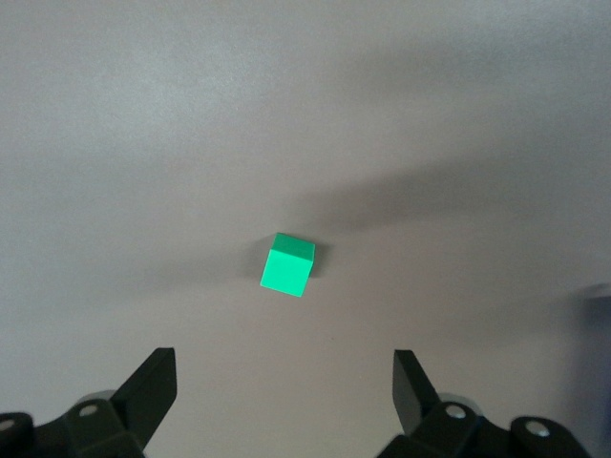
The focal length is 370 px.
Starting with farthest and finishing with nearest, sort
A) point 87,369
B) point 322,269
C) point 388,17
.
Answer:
point 87,369
point 322,269
point 388,17

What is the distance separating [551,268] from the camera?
306 millimetres

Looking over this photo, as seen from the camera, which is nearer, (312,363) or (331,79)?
(331,79)

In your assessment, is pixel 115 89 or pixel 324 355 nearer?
pixel 115 89

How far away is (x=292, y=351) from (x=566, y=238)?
25.5 cm

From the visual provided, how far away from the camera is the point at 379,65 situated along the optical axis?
259mm

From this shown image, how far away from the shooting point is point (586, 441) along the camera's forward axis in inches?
14.53

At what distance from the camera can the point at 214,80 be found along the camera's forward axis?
0.882 ft

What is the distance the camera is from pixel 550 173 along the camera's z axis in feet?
0.913

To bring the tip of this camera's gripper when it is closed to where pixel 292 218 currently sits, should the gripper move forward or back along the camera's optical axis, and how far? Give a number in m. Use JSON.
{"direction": "forward", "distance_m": 0.141}

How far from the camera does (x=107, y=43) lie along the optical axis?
0.263m

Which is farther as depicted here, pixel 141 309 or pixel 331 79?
pixel 141 309

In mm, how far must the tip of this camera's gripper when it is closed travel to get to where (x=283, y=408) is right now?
245

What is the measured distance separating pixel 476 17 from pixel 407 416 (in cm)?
25.0

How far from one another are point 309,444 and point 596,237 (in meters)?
0.336

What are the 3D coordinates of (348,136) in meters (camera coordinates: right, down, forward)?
(0.031, -0.073, 0.279)

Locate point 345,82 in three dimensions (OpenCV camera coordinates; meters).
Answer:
(0.026, -0.108, 0.265)

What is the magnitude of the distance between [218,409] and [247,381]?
5.2 centimetres

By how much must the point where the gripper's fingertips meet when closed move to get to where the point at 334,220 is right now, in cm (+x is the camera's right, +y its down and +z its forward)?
(3.2, -7.2, 14.0)

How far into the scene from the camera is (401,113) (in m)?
0.270

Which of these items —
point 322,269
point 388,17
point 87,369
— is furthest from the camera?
point 87,369

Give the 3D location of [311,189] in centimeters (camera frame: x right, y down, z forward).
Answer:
(0.3, -3.5, 29.6)

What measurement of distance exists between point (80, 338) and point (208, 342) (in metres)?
0.128

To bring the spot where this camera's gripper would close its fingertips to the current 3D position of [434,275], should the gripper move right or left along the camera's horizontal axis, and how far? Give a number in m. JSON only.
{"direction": "right", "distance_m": 0.118}

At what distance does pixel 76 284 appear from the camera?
1.109 ft

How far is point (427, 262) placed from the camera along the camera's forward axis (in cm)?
31.2

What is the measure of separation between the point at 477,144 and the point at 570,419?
294mm
